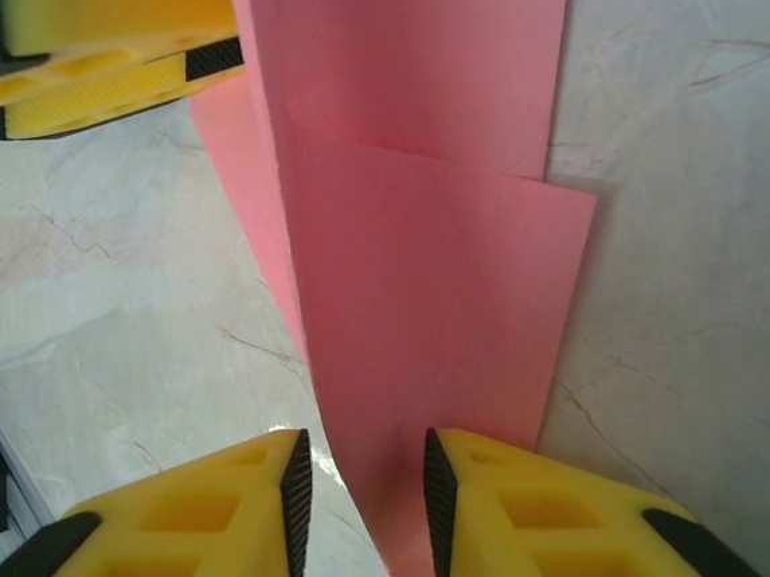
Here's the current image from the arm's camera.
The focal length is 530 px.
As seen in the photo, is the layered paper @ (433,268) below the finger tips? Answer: No.
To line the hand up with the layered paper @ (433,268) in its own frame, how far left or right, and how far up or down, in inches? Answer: The gripper should go 0.4 in to the right and 1.3 in up.
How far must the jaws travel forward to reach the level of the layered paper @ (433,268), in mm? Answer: About 9 mm along the axis.
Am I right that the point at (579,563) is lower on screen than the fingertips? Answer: Yes.
